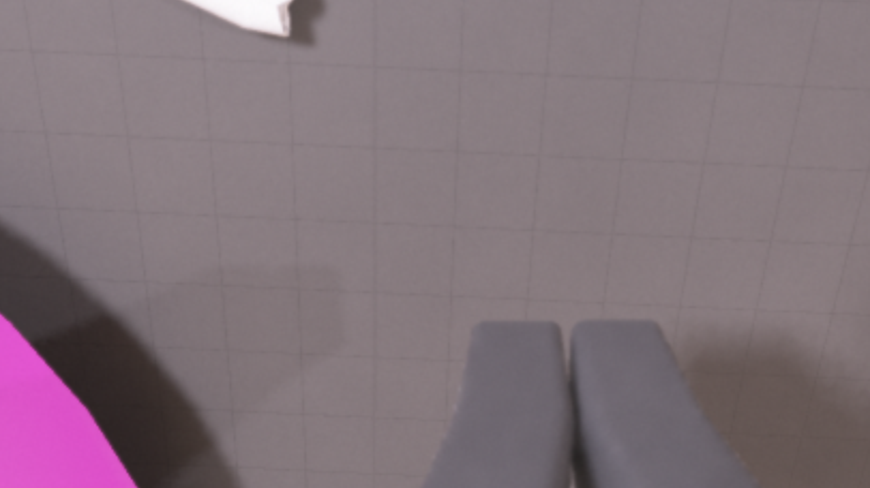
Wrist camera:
lateral correction for the point at (x=751, y=322): 37 millimetres right.
fingertips to the point at (x=751, y=322) along approach axis: 56 millimetres.
the point at (x=414, y=221) left-right relation to gripper: Left.
the point at (x=414, y=221) offset from the jaw tips along pointing direction: 57 millimetres.
